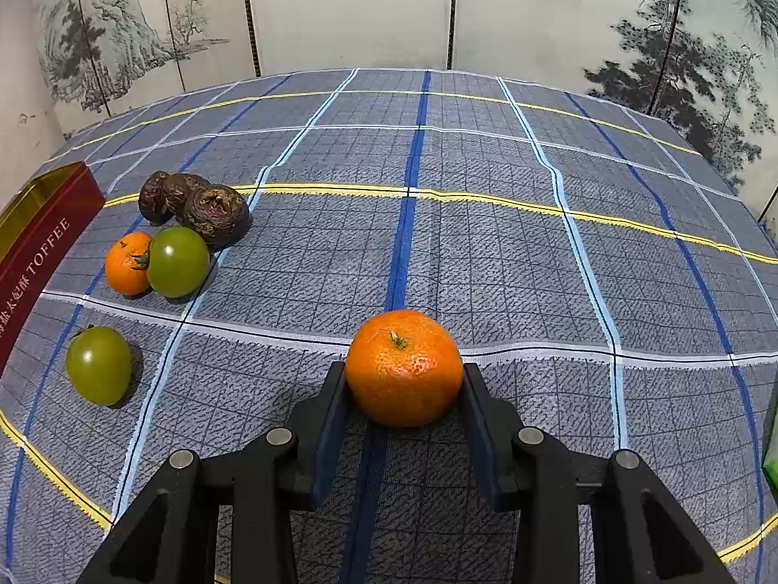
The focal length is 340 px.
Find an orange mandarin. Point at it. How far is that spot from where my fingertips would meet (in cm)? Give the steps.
Where the fingertips would meet: pixel (405, 379), depth ≈ 12.9 cm
Orange mandarin: pixel (404, 365), depth ≈ 9.9 cm
Forward = object depth − fingertip depth = 9.9 − 12.9 = -3.0 cm
Right of the fingertips ≈ -0.1 cm
Down from the fingertips ≈ -1.3 cm
Distance = √(forward² + right² + down²) = √((-3.0)² + (-0.1)² + (-1.3)²) = 3.3 cm
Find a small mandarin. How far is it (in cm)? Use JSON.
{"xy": [127, 263], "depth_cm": 13.6}
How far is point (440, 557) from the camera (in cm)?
8.3
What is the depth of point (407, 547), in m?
0.086
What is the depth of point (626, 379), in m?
0.123
